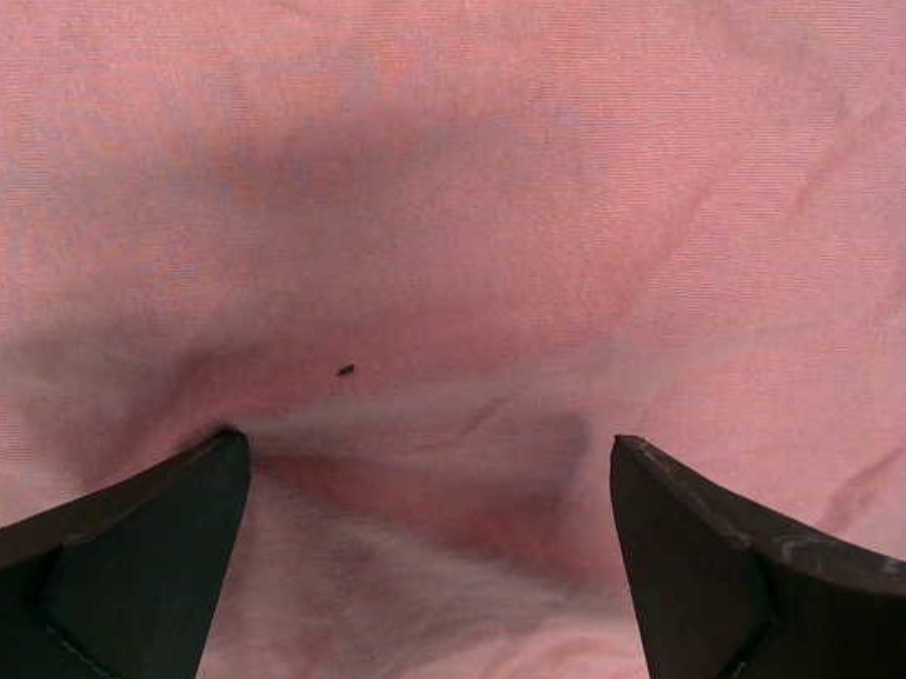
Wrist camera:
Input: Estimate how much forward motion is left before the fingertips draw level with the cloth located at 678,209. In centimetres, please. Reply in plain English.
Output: 4.6 centimetres in the pointing direction.
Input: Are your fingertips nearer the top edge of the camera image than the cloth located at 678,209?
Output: No.
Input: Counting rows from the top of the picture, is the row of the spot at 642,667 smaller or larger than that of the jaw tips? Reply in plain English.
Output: The row number is larger for the spot at 642,667.
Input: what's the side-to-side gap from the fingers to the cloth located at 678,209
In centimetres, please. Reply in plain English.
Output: Maybe 5.9 centimetres to the right.
